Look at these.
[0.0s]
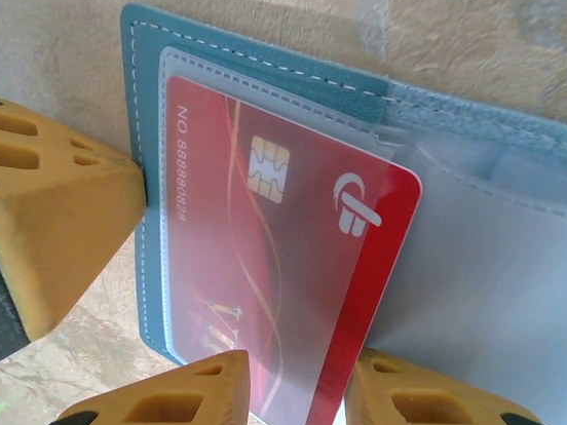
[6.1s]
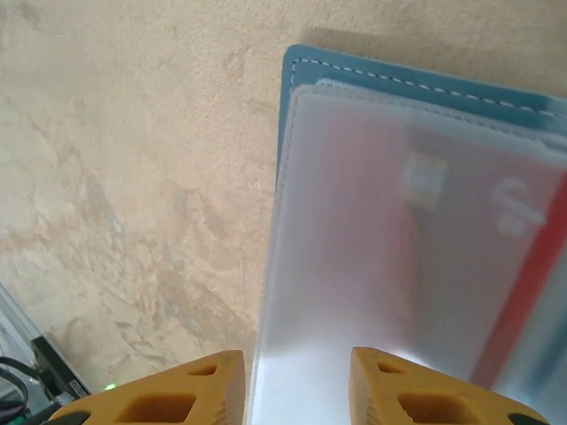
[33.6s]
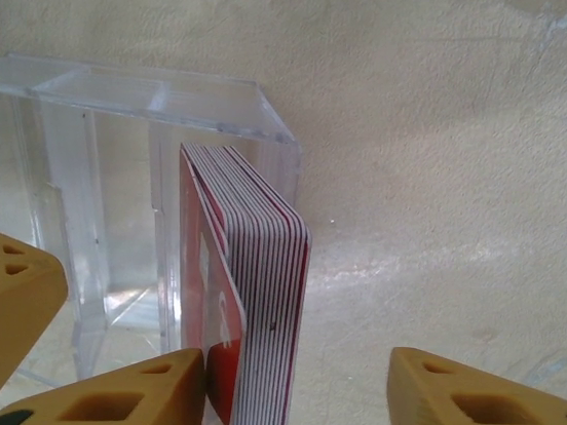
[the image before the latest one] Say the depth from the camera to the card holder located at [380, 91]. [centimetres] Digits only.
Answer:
8.5
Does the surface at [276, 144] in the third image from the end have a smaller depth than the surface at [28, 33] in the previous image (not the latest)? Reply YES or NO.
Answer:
YES
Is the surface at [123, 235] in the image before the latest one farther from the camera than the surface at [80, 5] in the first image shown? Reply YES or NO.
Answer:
YES
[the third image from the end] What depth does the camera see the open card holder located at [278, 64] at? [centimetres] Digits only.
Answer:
7.5
